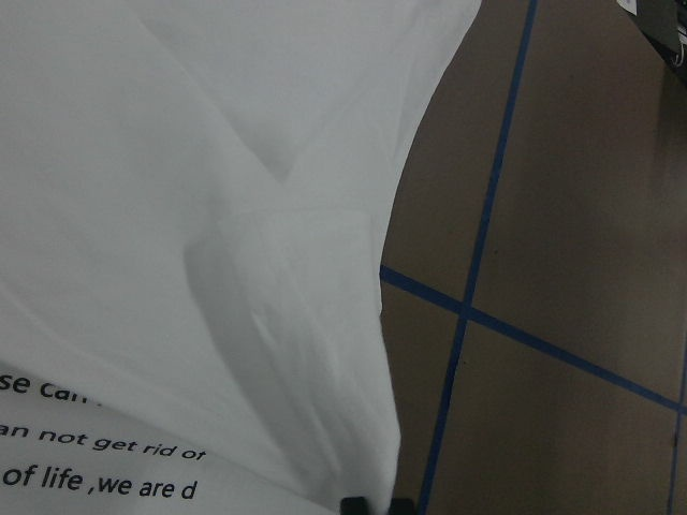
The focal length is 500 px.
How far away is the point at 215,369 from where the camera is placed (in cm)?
24.2

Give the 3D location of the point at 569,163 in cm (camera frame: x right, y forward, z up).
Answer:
(21.8, 48.4, 9.4)

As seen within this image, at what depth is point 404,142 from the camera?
0.350 meters

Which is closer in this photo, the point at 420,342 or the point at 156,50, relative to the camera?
the point at 156,50

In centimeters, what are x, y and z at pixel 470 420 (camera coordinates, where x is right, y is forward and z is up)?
(9.7, 38.4, -12.3)

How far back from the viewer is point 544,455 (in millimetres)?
437

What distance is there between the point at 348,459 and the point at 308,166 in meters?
0.187

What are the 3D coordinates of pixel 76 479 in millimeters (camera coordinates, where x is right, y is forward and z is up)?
(-123, 229, -101)

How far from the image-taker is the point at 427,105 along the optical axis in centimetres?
36.3

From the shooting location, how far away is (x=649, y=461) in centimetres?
54.8

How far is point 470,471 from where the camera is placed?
381 mm

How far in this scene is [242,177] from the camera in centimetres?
27.0

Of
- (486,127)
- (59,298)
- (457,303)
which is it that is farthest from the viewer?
(486,127)

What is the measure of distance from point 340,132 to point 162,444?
208 millimetres

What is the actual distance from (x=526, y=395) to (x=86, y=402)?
0.341 meters

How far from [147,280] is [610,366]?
1.521 feet

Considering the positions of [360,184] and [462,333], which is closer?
[360,184]

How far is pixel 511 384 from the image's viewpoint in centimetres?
41.5

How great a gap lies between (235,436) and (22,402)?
0.093 m

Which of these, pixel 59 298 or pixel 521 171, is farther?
pixel 521 171

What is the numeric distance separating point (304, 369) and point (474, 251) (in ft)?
0.796

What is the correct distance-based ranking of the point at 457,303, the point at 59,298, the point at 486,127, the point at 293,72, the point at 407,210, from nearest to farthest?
the point at 59,298 → the point at 293,72 → the point at 407,210 → the point at 457,303 → the point at 486,127

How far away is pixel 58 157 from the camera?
0.226 meters
